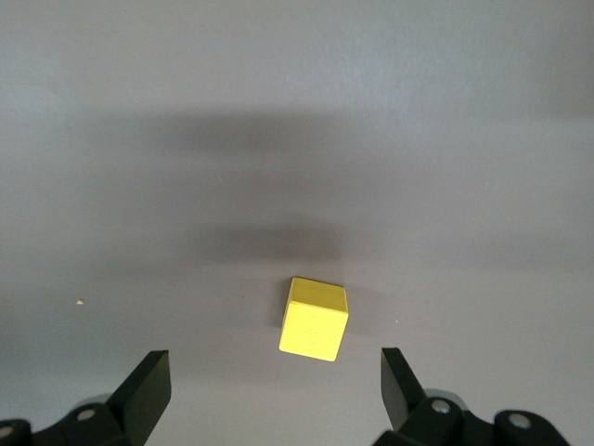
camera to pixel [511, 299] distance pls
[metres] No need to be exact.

That's 0.33 m.

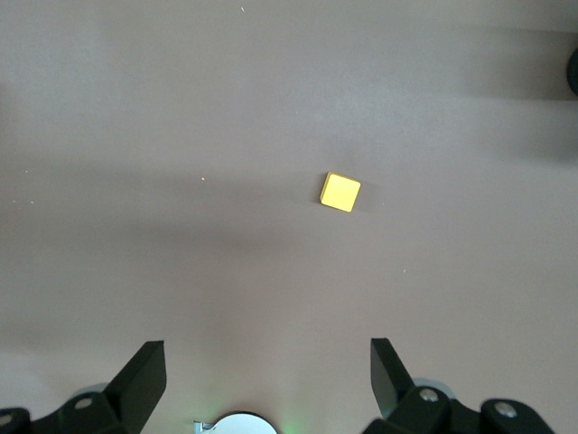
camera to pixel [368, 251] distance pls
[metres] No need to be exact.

That's 0.62 m.

